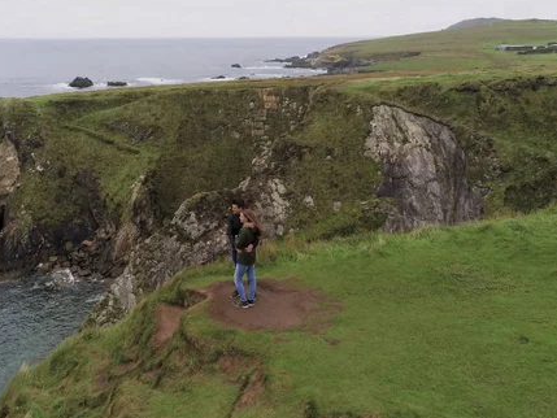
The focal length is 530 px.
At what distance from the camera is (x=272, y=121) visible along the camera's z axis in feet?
209

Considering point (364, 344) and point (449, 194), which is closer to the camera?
point (364, 344)

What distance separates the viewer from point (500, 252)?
19.8 metres

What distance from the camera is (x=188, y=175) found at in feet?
199

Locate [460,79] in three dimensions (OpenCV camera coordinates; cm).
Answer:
(1839, -1313, 5501)

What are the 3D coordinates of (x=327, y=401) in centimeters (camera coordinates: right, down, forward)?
(113, 445, 1225)

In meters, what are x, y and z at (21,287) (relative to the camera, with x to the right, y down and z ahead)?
(-24.45, 7.48, 48.34)

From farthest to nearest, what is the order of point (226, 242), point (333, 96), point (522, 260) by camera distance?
point (333, 96) → point (226, 242) → point (522, 260)

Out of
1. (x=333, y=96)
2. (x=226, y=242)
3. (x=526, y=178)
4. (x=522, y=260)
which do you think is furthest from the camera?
(x=333, y=96)

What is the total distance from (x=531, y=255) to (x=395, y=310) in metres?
6.29

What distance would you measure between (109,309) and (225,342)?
21026 mm

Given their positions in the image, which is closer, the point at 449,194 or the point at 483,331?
the point at 483,331

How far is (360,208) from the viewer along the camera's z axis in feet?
139

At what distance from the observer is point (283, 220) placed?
4093 centimetres

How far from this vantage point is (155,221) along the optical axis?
5636 cm

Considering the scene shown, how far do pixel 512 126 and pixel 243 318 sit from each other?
135ft

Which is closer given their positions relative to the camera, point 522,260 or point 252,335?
point 252,335

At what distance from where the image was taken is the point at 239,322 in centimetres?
1636

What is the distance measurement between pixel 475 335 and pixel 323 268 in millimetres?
6630

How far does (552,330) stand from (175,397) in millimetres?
10292

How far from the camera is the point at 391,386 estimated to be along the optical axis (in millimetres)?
12591

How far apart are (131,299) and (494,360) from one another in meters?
25.8

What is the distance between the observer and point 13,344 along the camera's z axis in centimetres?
3812
